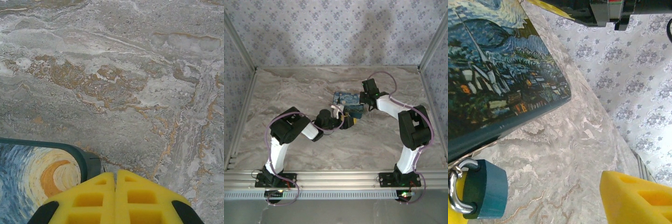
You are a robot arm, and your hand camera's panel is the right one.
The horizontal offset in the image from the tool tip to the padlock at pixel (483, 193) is 2 cm to the left.
